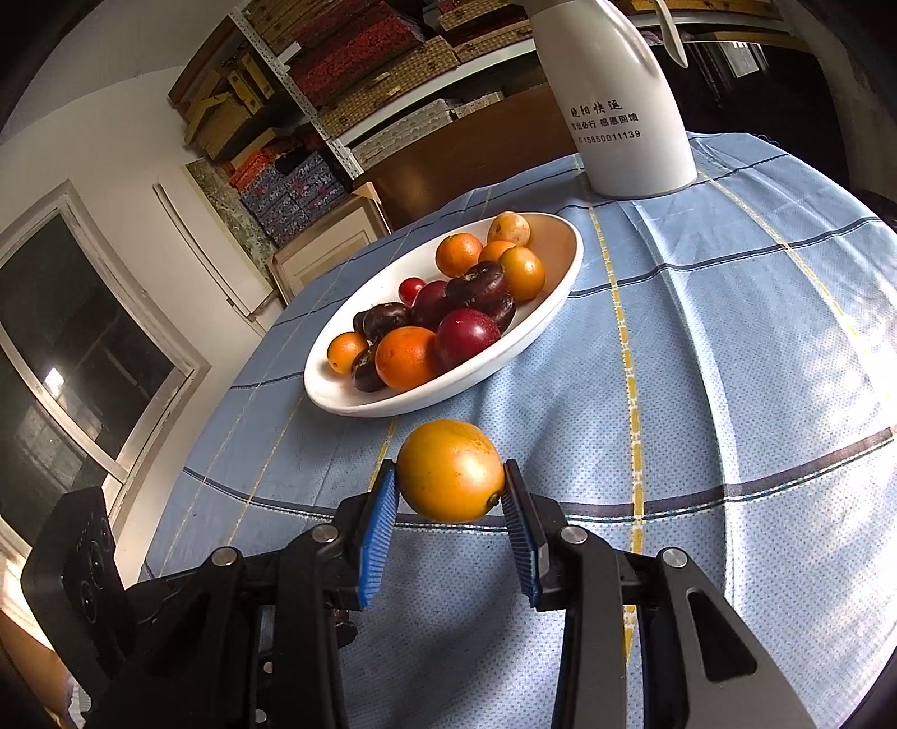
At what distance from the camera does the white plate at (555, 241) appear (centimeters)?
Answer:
The depth is 25.7 centimeters.
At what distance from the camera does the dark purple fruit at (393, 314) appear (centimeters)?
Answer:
The depth is 25.5 centimeters.
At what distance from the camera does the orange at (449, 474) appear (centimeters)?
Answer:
The depth is 10.3 centimeters.
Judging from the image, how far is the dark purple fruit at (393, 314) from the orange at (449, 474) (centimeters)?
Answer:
About 17.7 centimeters.
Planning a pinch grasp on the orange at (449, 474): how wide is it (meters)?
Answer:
It's about 0.035 meters across.
